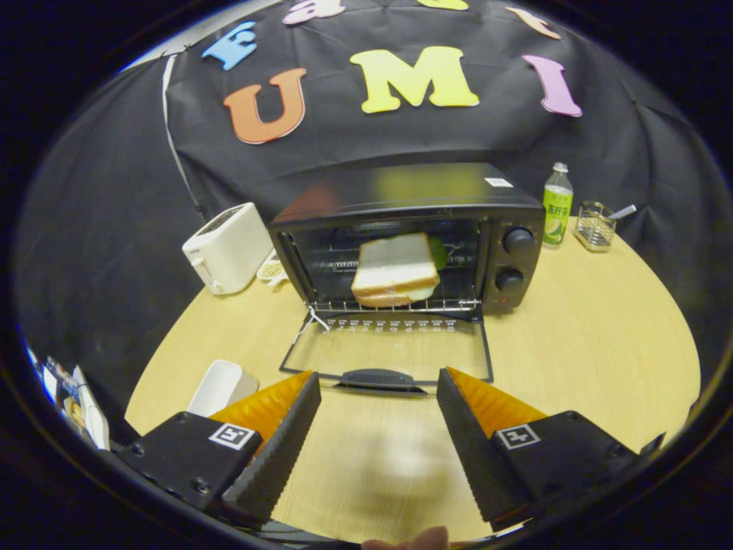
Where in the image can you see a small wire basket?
(596, 226)

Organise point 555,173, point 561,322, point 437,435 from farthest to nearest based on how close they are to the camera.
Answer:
point 555,173 > point 561,322 > point 437,435

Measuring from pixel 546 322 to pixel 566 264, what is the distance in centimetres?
18.7

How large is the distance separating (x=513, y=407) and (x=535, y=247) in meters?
0.230

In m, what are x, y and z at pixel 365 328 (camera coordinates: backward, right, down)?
(-0.371, -0.002, 0.094)

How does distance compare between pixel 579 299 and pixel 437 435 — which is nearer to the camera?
pixel 437 435

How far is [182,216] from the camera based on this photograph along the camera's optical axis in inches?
28.57

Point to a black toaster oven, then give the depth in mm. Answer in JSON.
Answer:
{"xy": [413, 229], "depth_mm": 369}

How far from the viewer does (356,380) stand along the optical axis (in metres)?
0.278

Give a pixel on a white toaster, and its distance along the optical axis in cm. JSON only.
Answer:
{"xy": [227, 248], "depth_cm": 45.5}

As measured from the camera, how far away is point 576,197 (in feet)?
1.881

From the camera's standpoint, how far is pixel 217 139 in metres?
0.606

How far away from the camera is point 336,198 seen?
1.054 feet

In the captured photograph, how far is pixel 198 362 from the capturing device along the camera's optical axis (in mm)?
351

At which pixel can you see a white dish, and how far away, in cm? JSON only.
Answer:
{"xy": [222, 386], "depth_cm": 28.2}

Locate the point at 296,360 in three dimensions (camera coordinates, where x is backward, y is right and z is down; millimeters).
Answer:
(-338, -106, 145)

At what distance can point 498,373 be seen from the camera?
0.830 feet

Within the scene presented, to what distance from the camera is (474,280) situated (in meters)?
0.310

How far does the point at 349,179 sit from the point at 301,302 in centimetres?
27.1

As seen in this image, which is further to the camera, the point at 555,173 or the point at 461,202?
the point at 555,173

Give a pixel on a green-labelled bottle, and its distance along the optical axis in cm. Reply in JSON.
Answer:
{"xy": [557, 205], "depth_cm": 35.8}

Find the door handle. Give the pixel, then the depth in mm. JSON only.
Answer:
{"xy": [376, 379], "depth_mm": 273}

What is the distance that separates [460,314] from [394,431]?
206 mm
